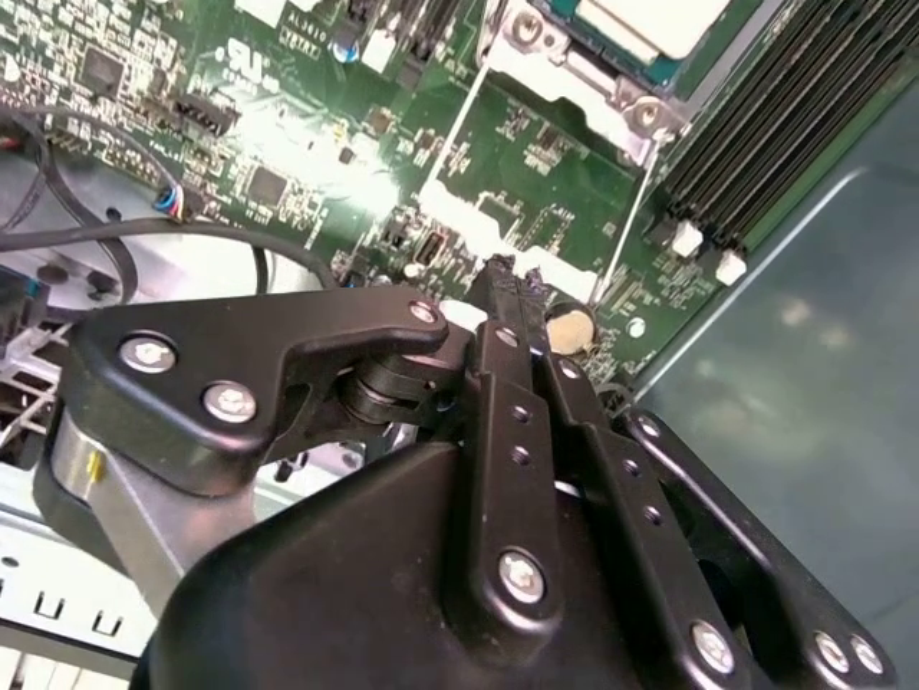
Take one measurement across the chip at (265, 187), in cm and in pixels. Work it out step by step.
Actual size ≈ 1.1 cm
Edge pixels: (251, 181), (282, 196)
Apparent size = √((282 − 251)² + (196 − 181)²) = 34 px
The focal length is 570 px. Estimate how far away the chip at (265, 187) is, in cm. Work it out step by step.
Distance = focal length × actual size ÷ apparent size = 570 × 1.1 ÷ 34 = 18.4 cm
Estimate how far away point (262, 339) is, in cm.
8.4
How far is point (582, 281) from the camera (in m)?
0.215
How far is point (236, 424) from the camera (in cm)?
6.7
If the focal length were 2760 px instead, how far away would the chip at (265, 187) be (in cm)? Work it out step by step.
Distance = focal length × actual size ÷ apparent size = 2760 × 1.1 ÷ 34 = 89.3 cm
